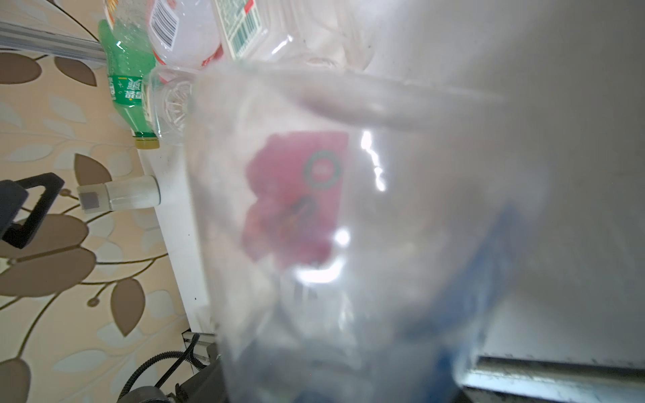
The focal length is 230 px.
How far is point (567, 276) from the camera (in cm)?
8.8
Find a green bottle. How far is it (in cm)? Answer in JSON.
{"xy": [131, 63], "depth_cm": 30.5}
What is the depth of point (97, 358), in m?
0.447
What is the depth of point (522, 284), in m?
0.098
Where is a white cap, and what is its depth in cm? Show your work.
Pixel: (131, 193)
Endpoints: (116, 181), (121, 209)
Apparent size = sqrt((121 - 116)^2 + (209 - 181)^2) = 28 px
True size ≈ 5.2 cm
Distance = focal length * true size / apparent size = 230 * 5.2 / 28 = 42.7 cm
